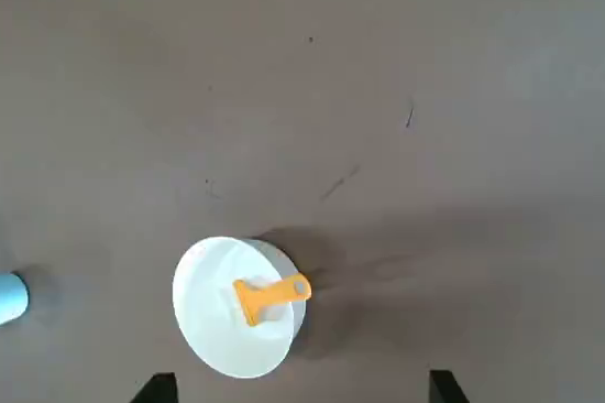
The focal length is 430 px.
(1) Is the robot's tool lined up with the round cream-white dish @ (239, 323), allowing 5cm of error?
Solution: no
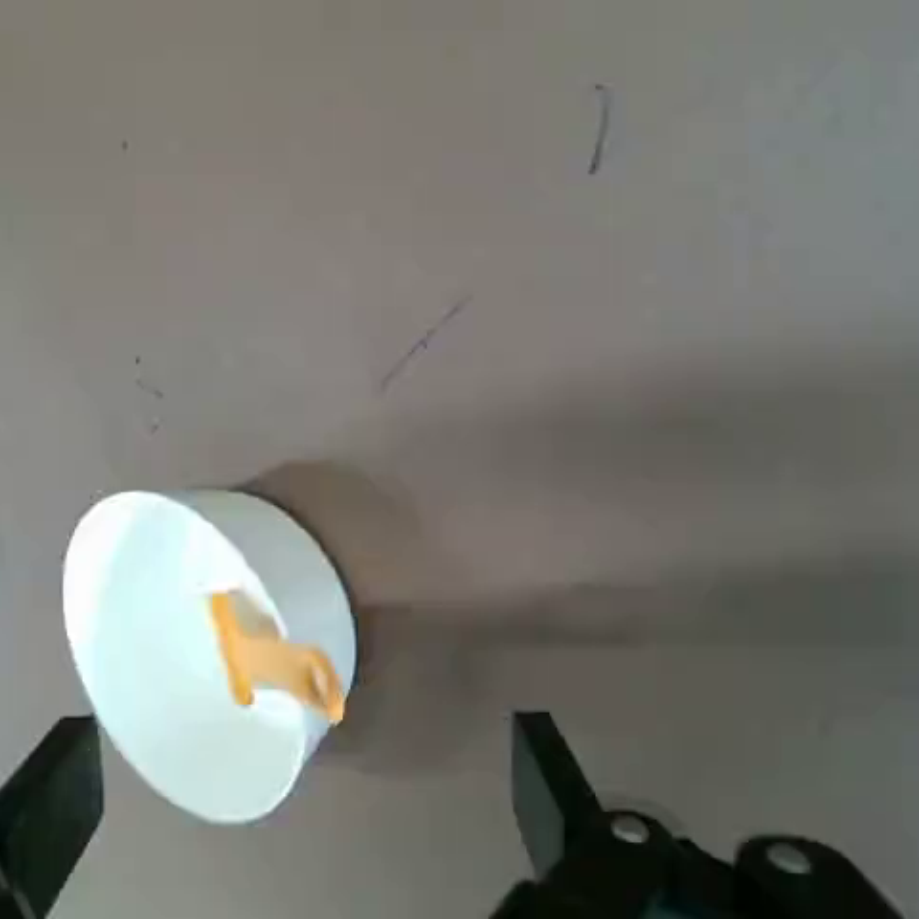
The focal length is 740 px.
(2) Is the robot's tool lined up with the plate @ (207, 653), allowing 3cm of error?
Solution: no
